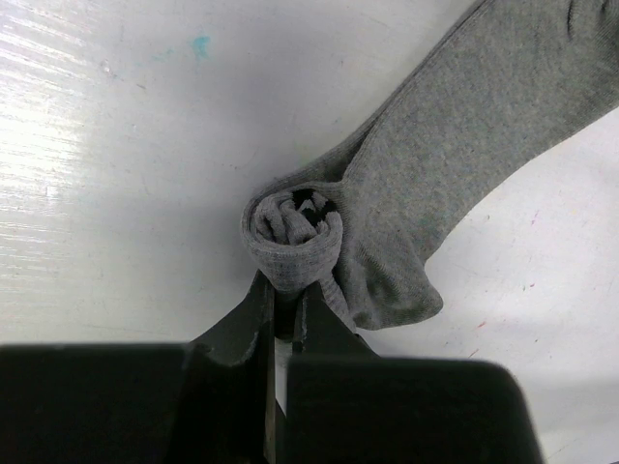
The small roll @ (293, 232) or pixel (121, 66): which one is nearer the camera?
pixel (121, 66)
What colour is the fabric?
The fabric is grey.
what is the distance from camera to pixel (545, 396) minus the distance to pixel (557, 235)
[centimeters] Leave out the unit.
11.7
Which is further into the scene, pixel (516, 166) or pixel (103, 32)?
pixel (516, 166)
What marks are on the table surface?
The pale surface has small coloured stains, including blue and reddish specks.
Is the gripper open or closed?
The gripper is closed, with its fingertips together at the fabric.
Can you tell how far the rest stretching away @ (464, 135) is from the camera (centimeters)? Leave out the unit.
16.4
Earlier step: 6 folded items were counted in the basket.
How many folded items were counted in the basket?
There were 6 folded items counted in the basket.
